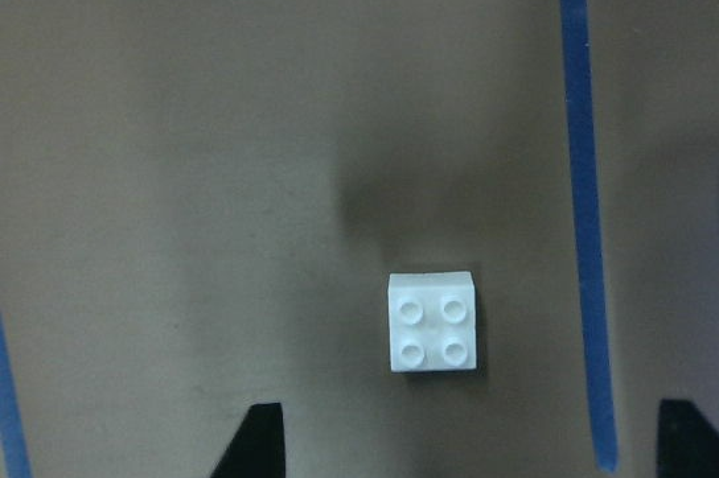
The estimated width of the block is 3.2 centimeters.
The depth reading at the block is 22.8 centimeters.
